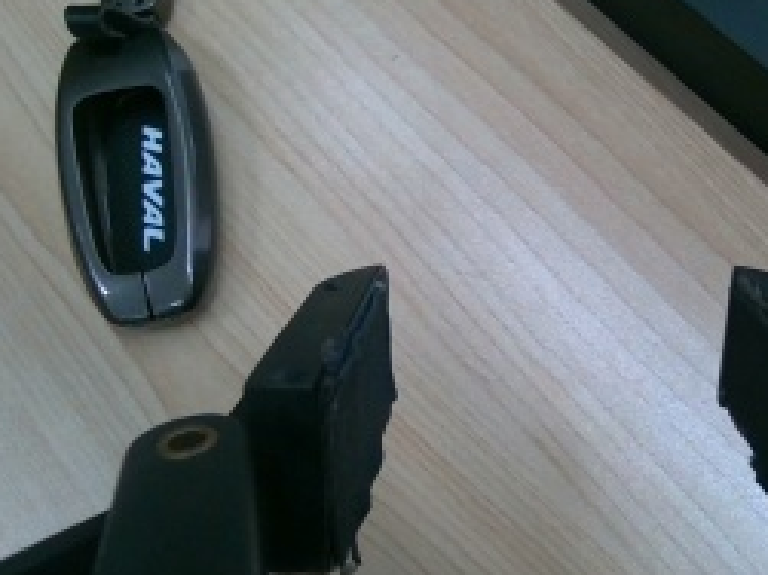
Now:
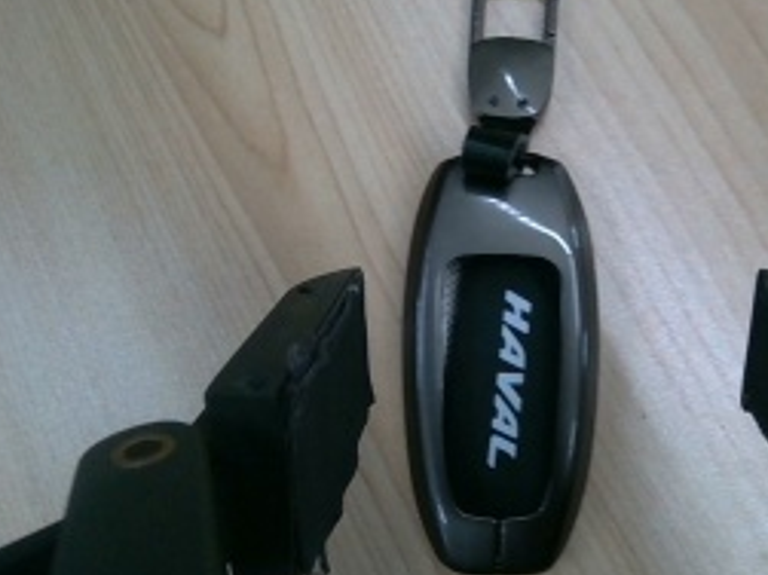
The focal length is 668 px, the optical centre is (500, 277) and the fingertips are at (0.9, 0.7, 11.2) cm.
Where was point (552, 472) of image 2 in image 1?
[185, 239]
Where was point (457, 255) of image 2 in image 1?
[83, 97]
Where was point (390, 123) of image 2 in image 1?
[53, 45]
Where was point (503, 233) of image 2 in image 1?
[116, 77]
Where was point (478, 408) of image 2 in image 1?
[131, 209]
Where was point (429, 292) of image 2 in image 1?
[69, 129]
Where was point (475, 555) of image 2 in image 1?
[132, 305]
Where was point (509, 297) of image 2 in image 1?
[145, 131]
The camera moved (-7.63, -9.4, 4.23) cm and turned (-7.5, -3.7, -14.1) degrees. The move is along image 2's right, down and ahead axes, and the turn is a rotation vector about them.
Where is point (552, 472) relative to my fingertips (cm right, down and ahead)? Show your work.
In image 1: (185, 239)
Lens distortion: small
Corrected for the turn = (185, 239) rotated by (7.5, 3.7, 14.1) degrees = (258, 82)
Shift in y = 82 - 472 = -390 px
Pixels from centre = 82 - 277 = -195 px
Depth = (focal length * move down - pixels from centre * move ahead) / shift = (668 * (-9.4) - (-195) * 4.23) / (-390) = (-6279.2 - (-824.85)) / (-390) = -5454.35 / (-390) = 14.0 cm
Right of the camera = (x - centre x) * depth / focal length = (552 - 500) * 14.0 / 668 = 1.1 cm
Down from the camera = (y - centre y) * depth / focal length = (472 - 277) * 14.0 / 668 = 4.1 cm
From the fingertips = (right, down, depth) - fingertips = (1.1, 4.1, 14.0) - (0.9, 0.7, 11.2) = (0.2, 3.4, 2.8) cm
Is that point where the fingertips would close? no
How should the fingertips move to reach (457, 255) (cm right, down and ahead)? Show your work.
In image 1: (83, 97)
Lens distortion: small
Corrected for the turn = (83, 97) rotated by (7.5, 3.7, 14.1) degrees = (187, -86)
Shift in y = -86 - 255 = -341 px
Pixels from centre = -86 - 277 = -363 px
Depth = (focal length * move down - pixels from centre * move ahead) / shift = (668 * (-9.4) - (-363) * 4.23) / (-341) = (-6279.2 - (-1535.49)) / (-341) = -4743.71 / (-341) = 13.9 cm
Right of the camera = (x - centre x) * depth / focal length = (457 - 500) * 13.9 / 668 = -0.9 cm
Down from the camera = (y - centre y) * depth / focal length = (255 - 277) * 13.9 / 668 = -0.5 cm
From the fingertips = (right, down, depth) - fingertips = (-0.9, -0.5, 13.9) - (0.9, 0.7, 11.2) = (-1.8, -1.2, 2.7) cm
Is that point where the fingertips would close? no
